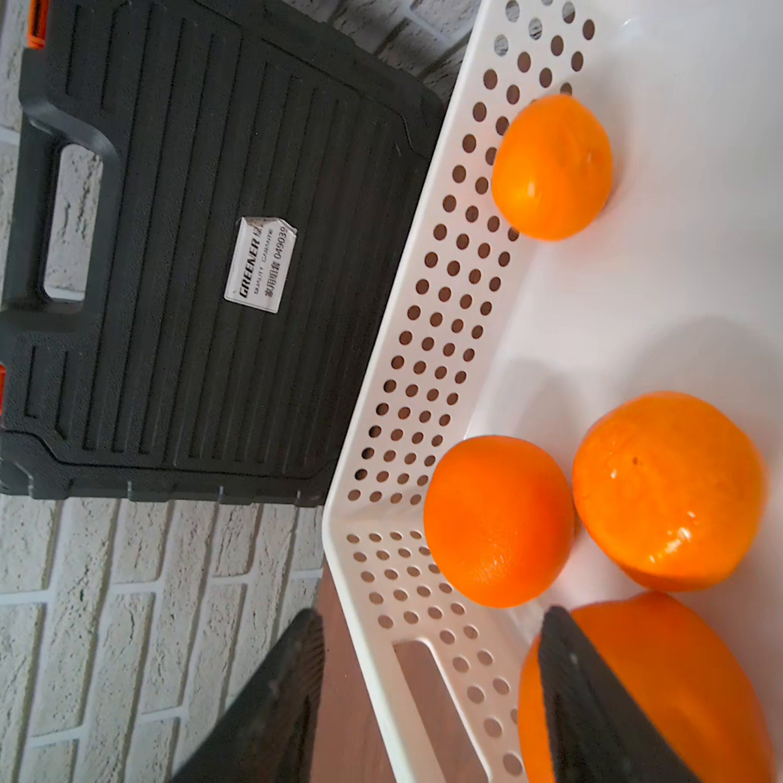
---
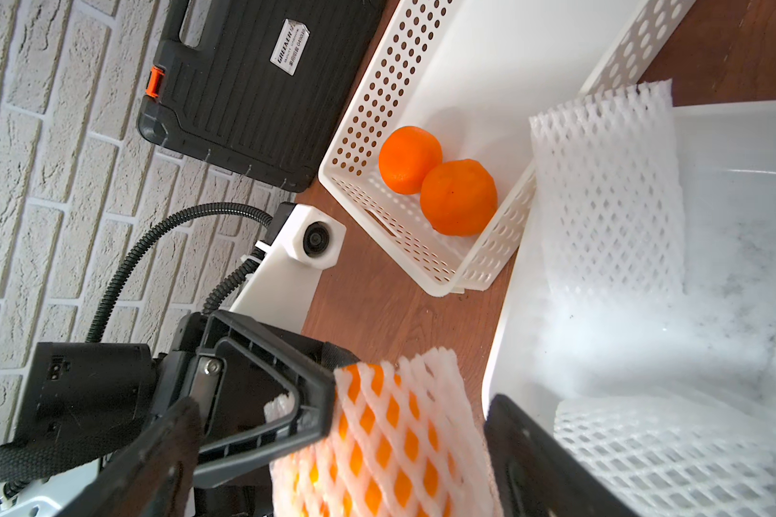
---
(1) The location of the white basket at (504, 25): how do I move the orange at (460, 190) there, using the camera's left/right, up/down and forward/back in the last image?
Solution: right by 7.2 cm, up by 18.0 cm, forward by 6.0 cm
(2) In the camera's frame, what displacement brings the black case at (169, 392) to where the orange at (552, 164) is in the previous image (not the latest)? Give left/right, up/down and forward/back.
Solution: right by 24.8 cm, up by 9.2 cm, back by 14.5 cm
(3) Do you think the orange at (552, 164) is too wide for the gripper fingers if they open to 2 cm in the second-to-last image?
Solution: yes
